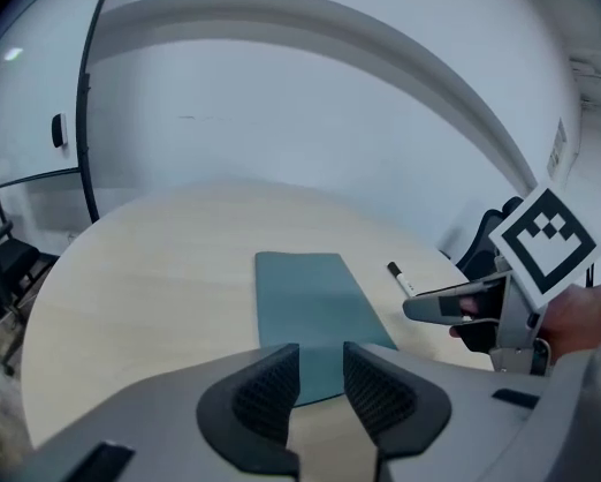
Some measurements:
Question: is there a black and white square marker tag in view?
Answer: yes, on the right

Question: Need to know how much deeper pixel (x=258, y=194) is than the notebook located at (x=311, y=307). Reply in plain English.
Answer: Estimated 38.4cm.

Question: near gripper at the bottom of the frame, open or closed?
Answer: open, gap between the fingers

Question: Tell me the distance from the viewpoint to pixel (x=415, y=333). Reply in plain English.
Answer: The camera is 20.7cm from pixel (x=415, y=333).

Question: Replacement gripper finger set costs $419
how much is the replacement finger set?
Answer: The replacement finger set costs $419.

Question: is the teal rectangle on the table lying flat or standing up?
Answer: It's lying flat on the table.

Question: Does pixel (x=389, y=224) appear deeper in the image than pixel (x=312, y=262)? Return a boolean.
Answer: true

